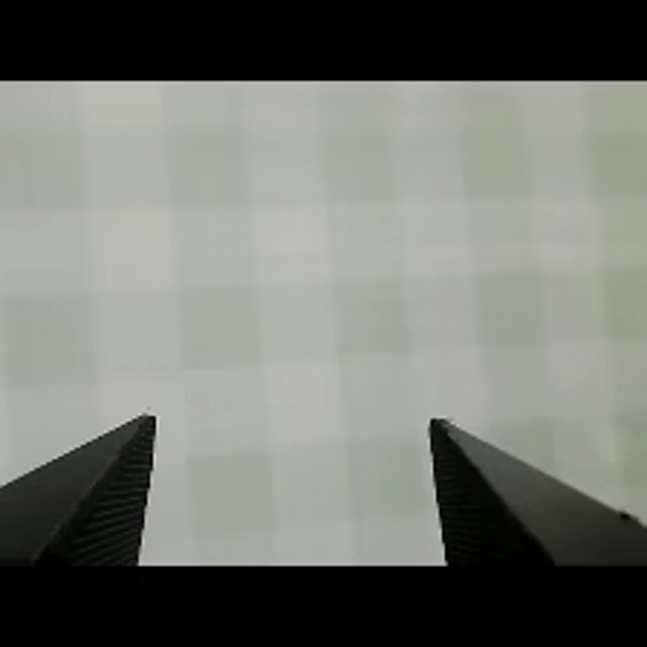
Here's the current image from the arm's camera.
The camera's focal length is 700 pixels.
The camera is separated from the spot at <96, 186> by 32.4 cm.
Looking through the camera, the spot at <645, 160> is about 39.7 cm away.
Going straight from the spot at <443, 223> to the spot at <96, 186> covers 17.5 cm.
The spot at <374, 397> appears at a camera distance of 35.0 cm.
